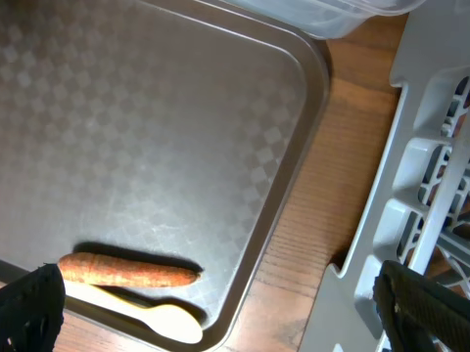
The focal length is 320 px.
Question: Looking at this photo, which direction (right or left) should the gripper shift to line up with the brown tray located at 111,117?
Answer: left

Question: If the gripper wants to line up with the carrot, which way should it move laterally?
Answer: left

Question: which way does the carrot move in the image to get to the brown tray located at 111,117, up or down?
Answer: up

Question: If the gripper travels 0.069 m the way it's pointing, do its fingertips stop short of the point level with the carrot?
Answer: yes

